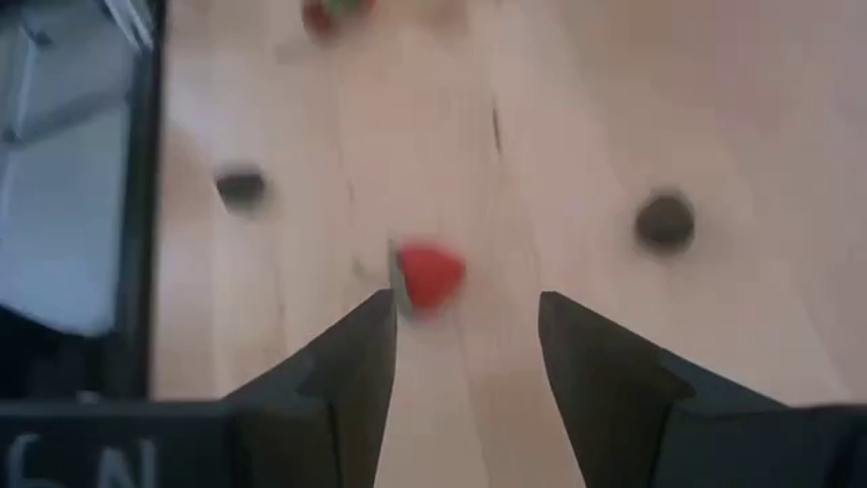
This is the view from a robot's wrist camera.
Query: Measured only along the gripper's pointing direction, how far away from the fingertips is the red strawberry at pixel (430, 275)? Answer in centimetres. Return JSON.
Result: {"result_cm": 8.8}
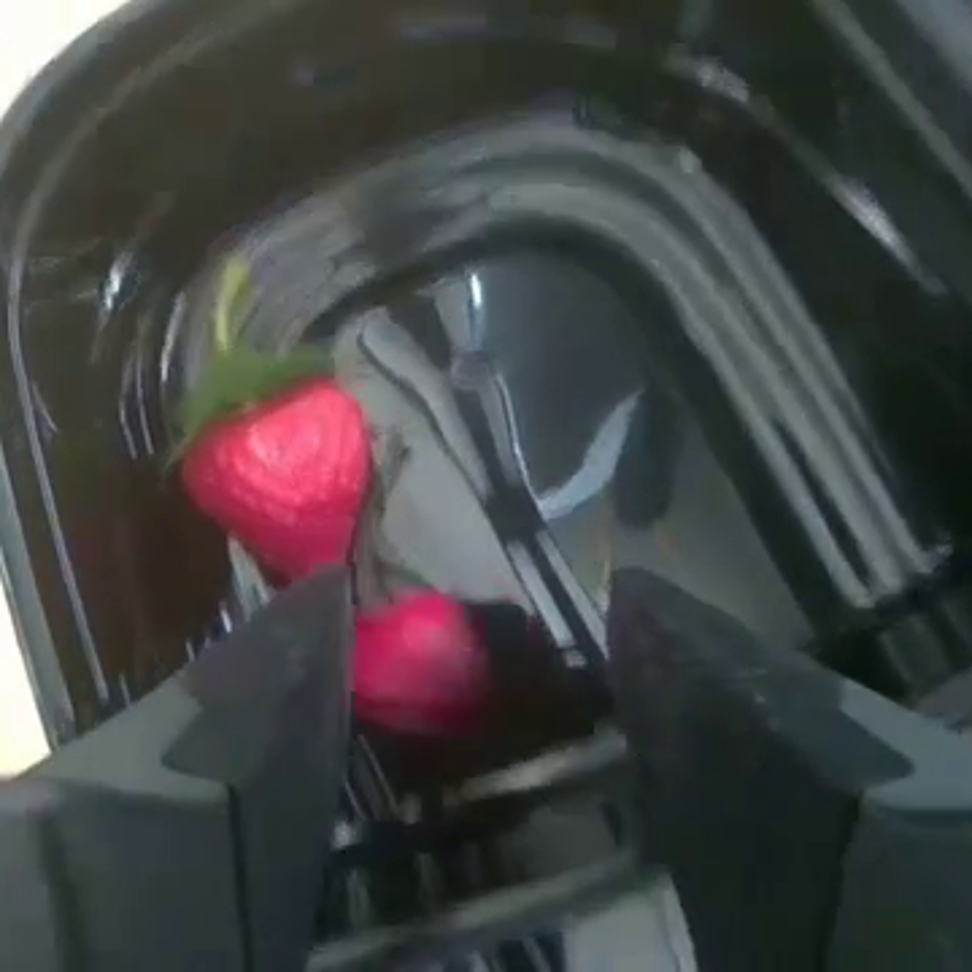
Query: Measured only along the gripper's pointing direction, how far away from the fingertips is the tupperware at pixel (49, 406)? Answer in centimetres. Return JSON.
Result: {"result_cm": 1.9}
